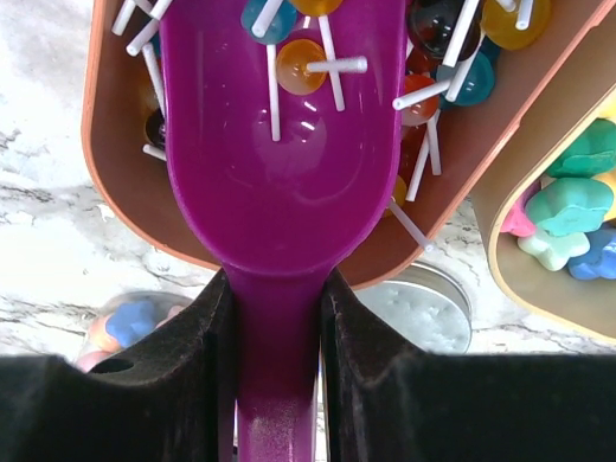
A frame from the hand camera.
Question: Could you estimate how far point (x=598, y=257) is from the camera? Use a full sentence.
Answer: The estimated depth of point (x=598, y=257) from the camera is 16.4 centimeters.

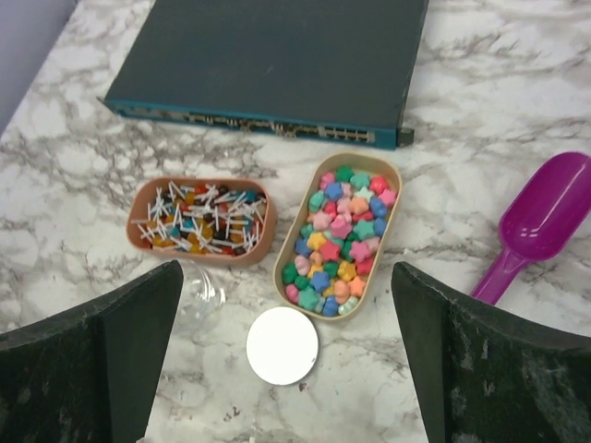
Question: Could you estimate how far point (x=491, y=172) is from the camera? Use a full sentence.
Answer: The estimated depth of point (x=491, y=172) from the camera is 41.6 centimeters.

